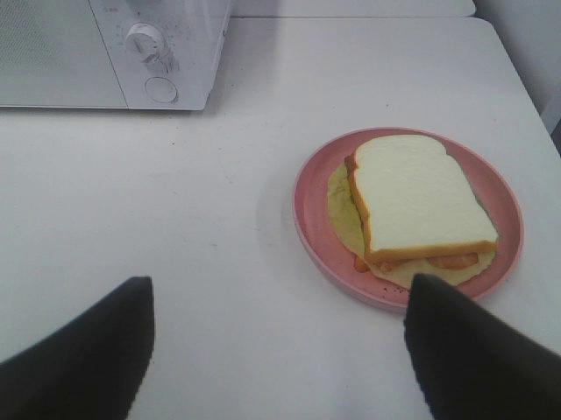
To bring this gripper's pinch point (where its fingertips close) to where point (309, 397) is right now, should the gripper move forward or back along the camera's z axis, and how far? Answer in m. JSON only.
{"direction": "forward", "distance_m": 0.212}

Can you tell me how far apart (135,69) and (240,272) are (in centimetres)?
25.5

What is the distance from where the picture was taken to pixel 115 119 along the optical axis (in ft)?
1.78

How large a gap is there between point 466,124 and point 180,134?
13.43 inches

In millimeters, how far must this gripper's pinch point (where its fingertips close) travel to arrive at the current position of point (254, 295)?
274

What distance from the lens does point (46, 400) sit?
66 millimetres

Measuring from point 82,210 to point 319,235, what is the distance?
0.24m

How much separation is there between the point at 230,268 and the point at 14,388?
1.115ft

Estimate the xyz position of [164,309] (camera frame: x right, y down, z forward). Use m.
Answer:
(-0.100, 0.101, 0.381)

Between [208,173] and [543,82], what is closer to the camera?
[208,173]

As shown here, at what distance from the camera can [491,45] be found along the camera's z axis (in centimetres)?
63.2

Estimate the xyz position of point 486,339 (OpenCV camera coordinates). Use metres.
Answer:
(0.039, 0.028, 0.085)

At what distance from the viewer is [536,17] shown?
58.0 centimetres

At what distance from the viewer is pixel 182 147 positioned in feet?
1.67

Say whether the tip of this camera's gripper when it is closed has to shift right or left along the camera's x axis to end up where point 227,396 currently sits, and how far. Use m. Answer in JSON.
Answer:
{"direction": "left", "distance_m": 0.040}

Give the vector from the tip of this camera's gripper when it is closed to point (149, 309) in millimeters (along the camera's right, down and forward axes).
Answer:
(-35, -1, -5)

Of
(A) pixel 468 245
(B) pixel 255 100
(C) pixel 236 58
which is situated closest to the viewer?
(A) pixel 468 245

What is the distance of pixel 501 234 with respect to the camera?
1.323ft

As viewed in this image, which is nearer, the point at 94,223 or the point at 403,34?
the point at 94,223

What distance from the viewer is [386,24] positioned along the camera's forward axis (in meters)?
0.67

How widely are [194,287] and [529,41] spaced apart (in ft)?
1.80

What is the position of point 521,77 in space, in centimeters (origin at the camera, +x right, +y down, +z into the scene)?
(33.7, -16.2, 61.7)

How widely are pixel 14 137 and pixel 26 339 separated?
10.57 inches

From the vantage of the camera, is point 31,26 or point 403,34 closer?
point 31,26

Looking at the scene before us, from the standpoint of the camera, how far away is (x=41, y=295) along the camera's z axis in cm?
39.2

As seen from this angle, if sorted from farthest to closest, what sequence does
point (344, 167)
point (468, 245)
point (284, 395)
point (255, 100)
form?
point (255, 100) > point (344, 167) > point (468, 245) > point (284, 395)

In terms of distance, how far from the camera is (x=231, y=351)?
0.36 m
